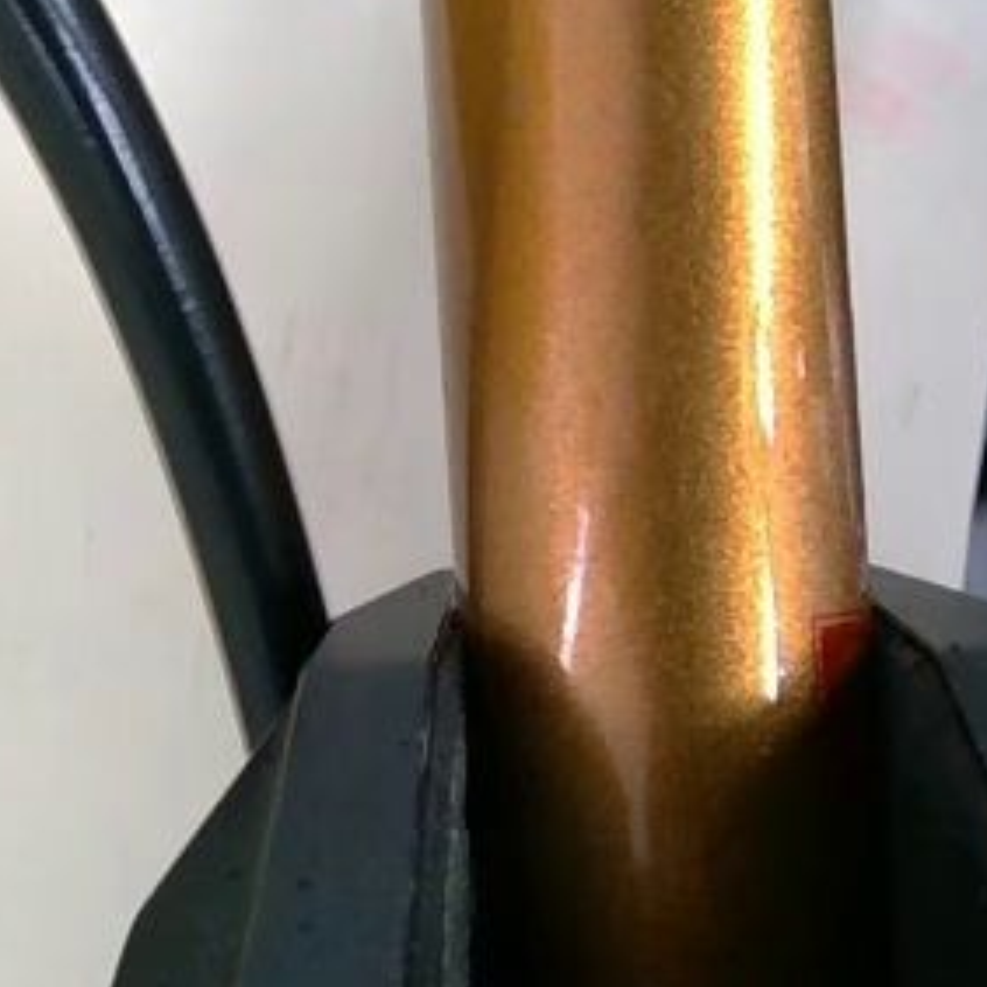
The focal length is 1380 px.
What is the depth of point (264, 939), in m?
0.061
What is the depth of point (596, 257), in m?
0.085
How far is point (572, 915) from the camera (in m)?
0.079
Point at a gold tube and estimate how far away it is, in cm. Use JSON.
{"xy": [649, 358], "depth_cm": 8.4}
